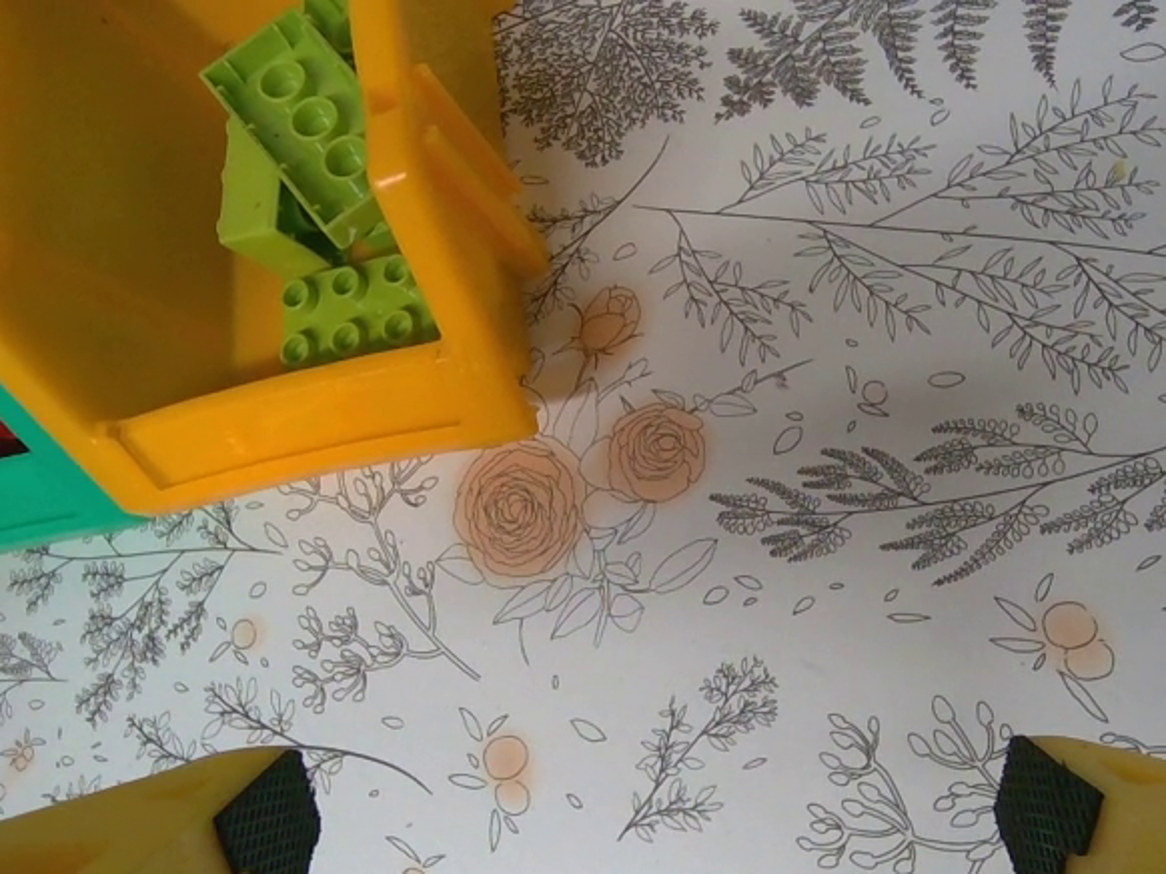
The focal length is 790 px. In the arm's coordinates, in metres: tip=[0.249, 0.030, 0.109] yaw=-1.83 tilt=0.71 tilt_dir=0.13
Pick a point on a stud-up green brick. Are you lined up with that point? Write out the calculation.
Stud-up green brick: at (363, 309)
Spot straight below the gripper: (782, 709)
Offset right in the image ≈ -0.103 m
Offset up in the image ≈ 0.106 m
Image right, in the arm's axes = (cos(yaw), sin(yaw)) = (cos(-1.83), sin(-1.83)) = (-0.256, -0.967)
Image up, in the arm's axes = (-sin(yaw), cos(yaw)) = (0.967, -0.256)
Move = offset right × image right + offset up × image up = -0.103 × (-0.256, -0.967) + 0.106 × (0.967, -0.256) = (0.129, 0.072) m
Goal = tip + move = (0.249, 0.030) + (0.129, 0.072) = (0.378, 0.102) m
Length of the move = √(0.129² + 0.072²) = 0.148 m
Lined up (within 0.02 m)? 0.148 ≥ 0.02, so no
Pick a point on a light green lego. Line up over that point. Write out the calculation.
Light green lego: at (265, 225)
Spot straight below the gripper: (782, 709)
Offset right in the image ≈ -0.125 m
Offset up in the image ≈ 0.128 m
Image right, in the arm's axes = (cos(yaw), sin(yaw)) = (cos(-1.83), sin(-1.83)) = (-0.256, -0.967)
Image up, in the arm's axes = (-sin(yaw), cos(yaw)) = (0.967, -0.256)
Move = offset right × image right + offset up × image up = -0.125 × (-0.256, -0.967) + 0.128 × (0.967, -0.256) = (0.156, 0.088) m
Goal = tip + move = (0.249, 0.030) + (0.156, 0.088) = (0.405, 0.118) m
Length of the move = √(0.156² + 0.088²) = 0.179 m
Lined up before the move (within 0.02 m)? 0.179 ≥ 0.02, so no
